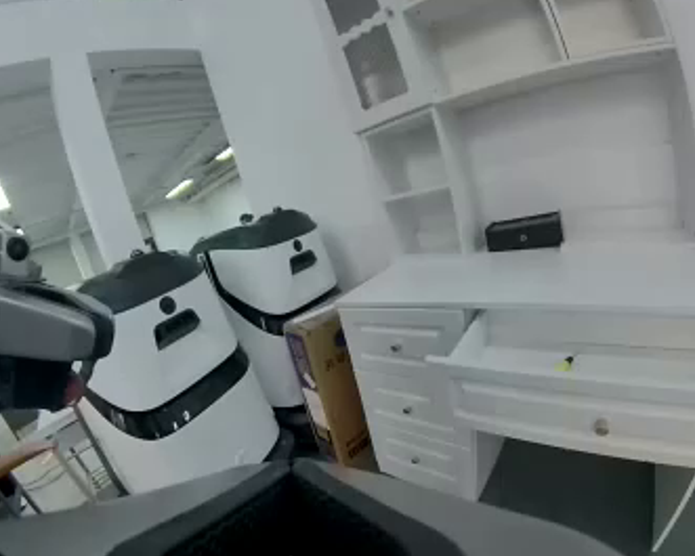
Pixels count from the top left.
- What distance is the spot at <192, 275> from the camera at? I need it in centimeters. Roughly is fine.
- 90 centimeters.
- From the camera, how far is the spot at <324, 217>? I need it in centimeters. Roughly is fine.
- 161 centimeters.
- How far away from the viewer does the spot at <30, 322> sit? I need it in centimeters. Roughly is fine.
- 11 centimeters.
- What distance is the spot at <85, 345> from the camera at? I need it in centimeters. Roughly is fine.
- 12 centimeters.
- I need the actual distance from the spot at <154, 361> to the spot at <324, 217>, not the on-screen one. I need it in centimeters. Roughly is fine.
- 111 centimeters.
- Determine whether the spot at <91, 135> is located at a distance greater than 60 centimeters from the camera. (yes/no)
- Yes.
